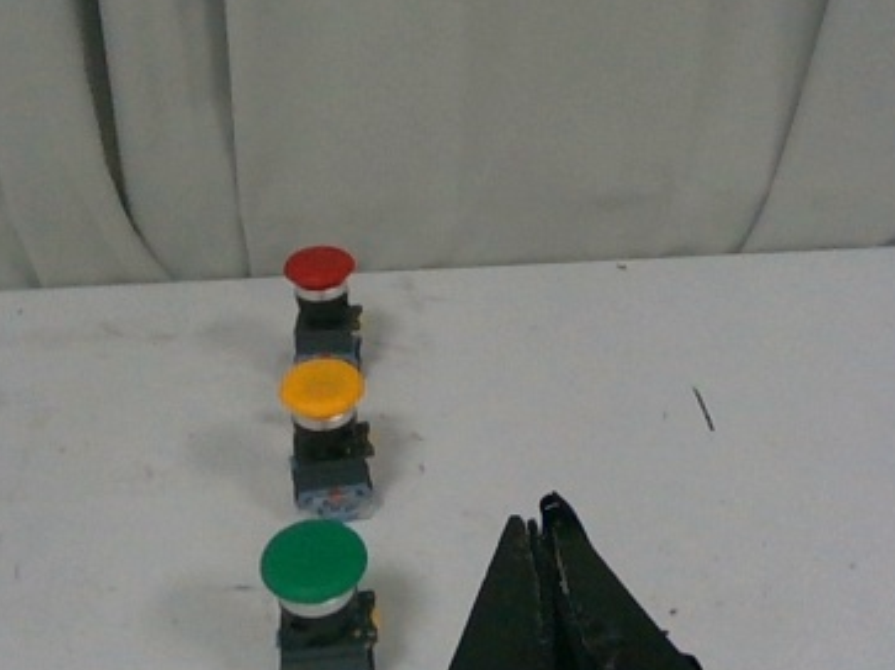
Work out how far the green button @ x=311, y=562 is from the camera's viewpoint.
0.343 m

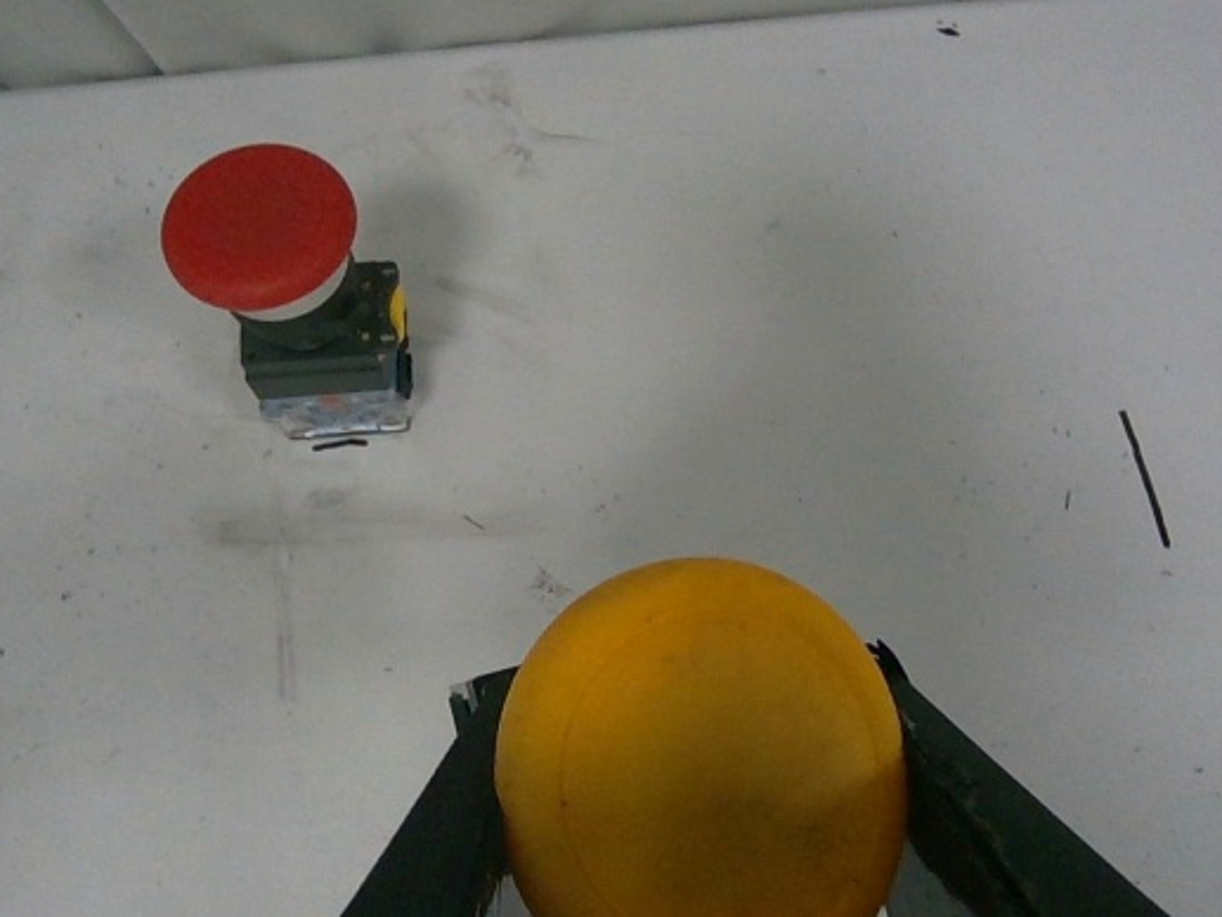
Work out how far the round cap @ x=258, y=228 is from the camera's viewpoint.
0.183 m

